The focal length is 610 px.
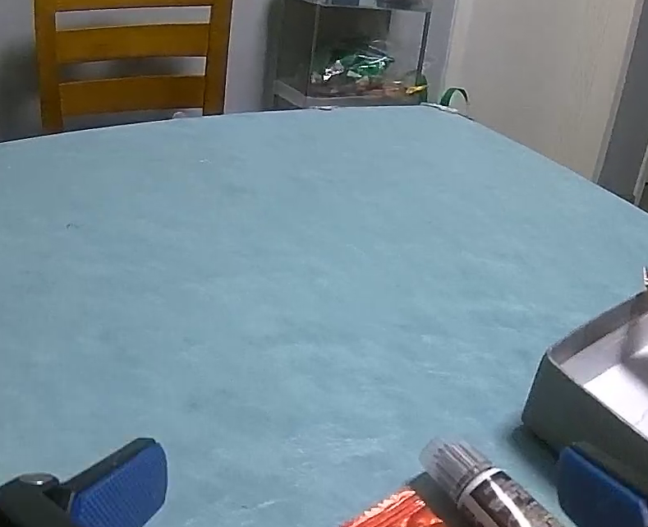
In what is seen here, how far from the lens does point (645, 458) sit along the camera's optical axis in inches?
7.89

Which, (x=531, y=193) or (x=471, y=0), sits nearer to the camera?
(x=531, y=193)

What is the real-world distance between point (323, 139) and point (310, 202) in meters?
0.145

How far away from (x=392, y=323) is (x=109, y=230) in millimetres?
188

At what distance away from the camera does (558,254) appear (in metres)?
0.407

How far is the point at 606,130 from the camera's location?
2145mm

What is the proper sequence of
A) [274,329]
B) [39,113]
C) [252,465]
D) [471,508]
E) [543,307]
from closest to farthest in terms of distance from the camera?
1. [471,508]
2. [252,465]
3. [274,329]
4. [543,307]
5. [39,113]

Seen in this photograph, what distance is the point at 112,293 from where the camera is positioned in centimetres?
31.1

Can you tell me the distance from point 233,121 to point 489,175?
9.81 inches

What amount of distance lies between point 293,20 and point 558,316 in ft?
4.107

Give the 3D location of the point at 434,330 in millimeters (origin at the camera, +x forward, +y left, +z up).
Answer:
(312, -57, -34)

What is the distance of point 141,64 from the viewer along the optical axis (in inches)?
50.33

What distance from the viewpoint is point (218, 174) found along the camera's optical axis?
460 mm

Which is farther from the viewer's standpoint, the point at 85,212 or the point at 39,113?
the point at 39,113

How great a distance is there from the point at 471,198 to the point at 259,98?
1130 millimetres

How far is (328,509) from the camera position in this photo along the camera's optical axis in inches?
8.15

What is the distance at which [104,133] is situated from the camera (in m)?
0.525

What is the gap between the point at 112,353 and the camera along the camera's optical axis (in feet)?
0.886

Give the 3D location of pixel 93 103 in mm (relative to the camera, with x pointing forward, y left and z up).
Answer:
(1145, 469, 328)

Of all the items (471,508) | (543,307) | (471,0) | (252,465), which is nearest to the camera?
(471,508)

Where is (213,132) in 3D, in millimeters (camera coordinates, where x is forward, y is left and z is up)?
(545, 102, 120)

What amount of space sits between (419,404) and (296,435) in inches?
2.30

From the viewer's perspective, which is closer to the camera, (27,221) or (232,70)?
(27,221)
